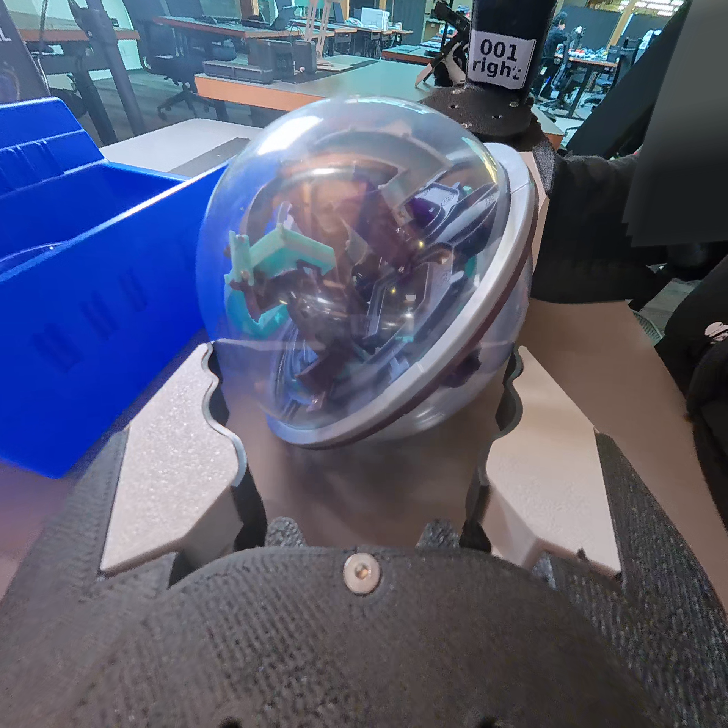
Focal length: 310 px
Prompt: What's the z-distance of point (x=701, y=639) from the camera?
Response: 4.7 centimetres

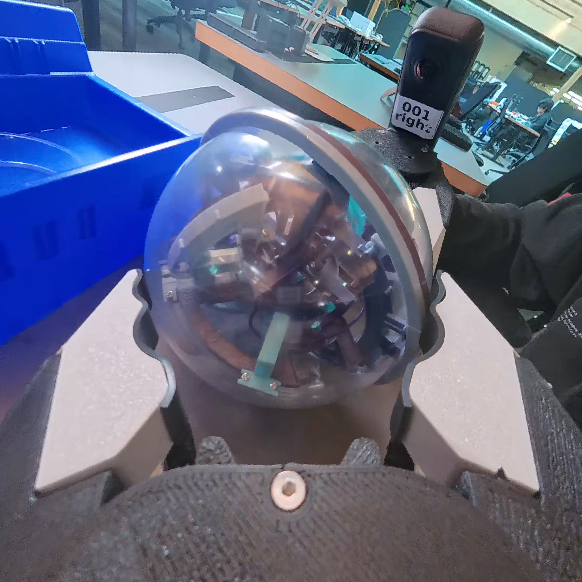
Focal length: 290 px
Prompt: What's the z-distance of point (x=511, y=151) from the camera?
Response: 492.1 centimetres

